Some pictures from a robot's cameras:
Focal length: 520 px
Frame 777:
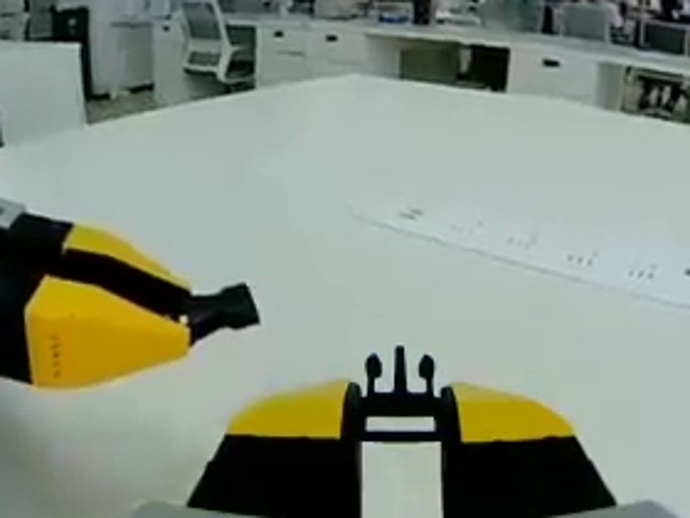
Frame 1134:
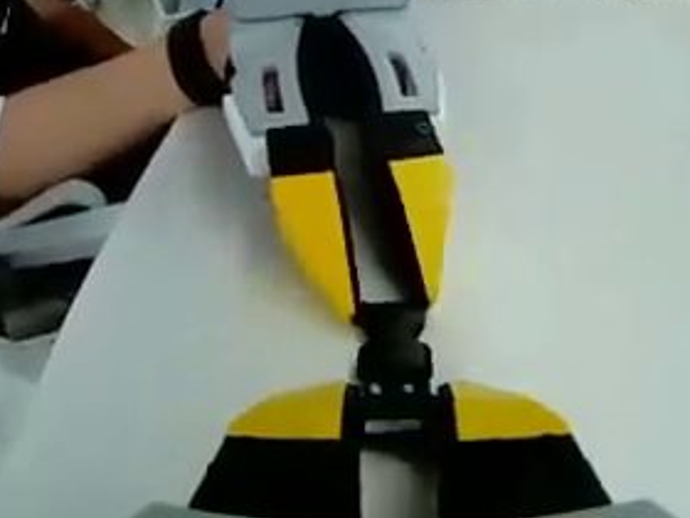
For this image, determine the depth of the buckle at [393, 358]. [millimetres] 143 millimetres.
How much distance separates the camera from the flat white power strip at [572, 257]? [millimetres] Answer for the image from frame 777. 313 millimetres.
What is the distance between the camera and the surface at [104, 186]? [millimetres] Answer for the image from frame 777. 418 millimetres.
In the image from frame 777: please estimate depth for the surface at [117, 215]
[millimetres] 365 millimetres.
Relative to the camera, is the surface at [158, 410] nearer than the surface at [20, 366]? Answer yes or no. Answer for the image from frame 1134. Yes.
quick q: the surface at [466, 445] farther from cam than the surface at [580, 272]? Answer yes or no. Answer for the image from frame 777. No.
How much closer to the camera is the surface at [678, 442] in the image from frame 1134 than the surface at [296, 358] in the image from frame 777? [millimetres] 127 millimetres.
